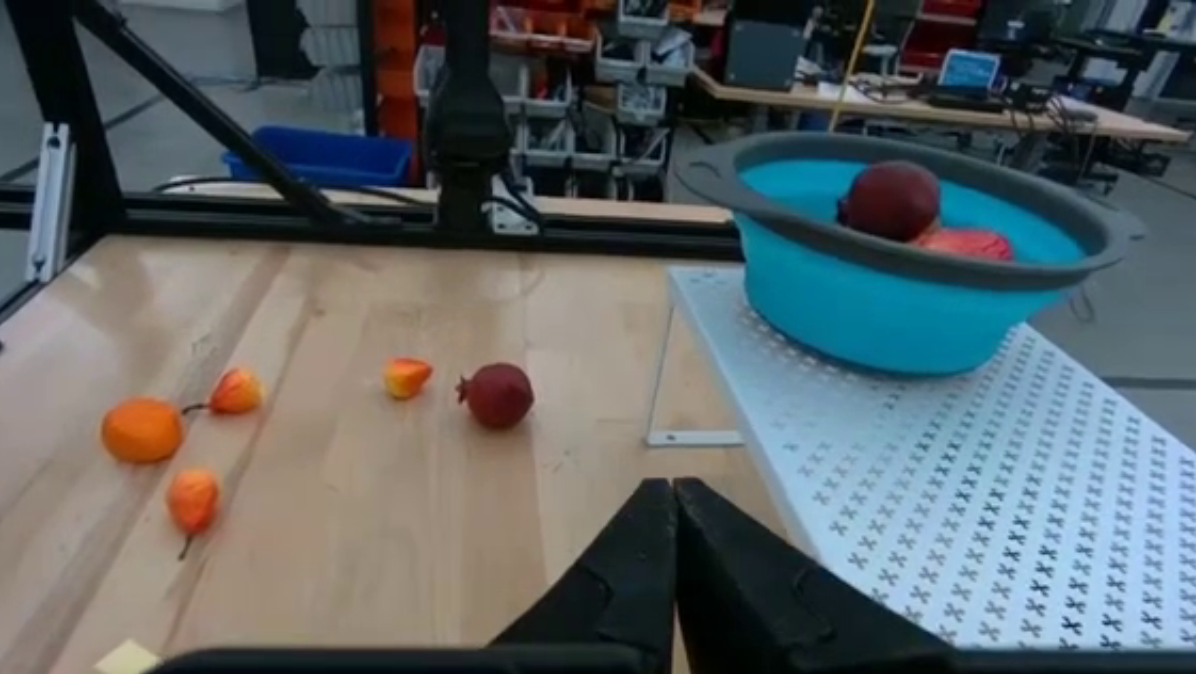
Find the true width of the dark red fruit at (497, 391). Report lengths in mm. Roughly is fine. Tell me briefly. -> Something like 47 mm.
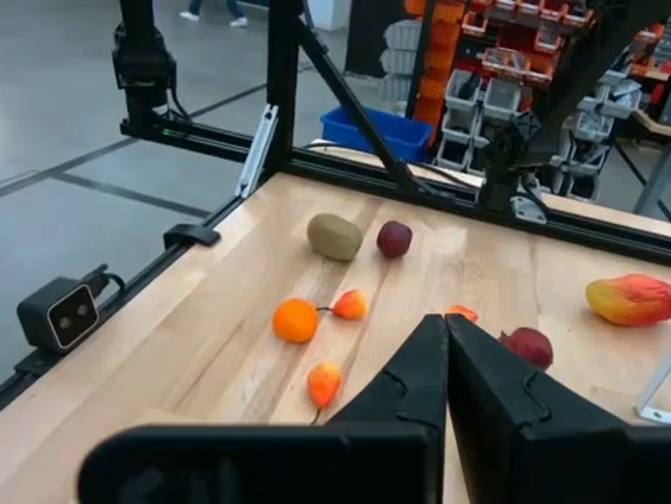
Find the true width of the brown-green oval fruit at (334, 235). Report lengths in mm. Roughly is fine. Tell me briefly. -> Something like 69 mm.
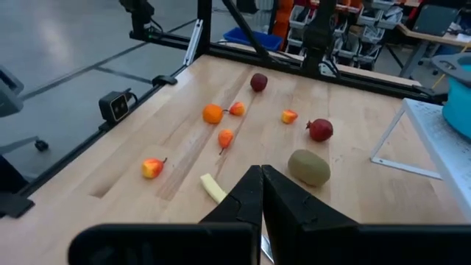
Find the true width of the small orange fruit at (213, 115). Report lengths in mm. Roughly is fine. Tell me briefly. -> Something like 42 mm.
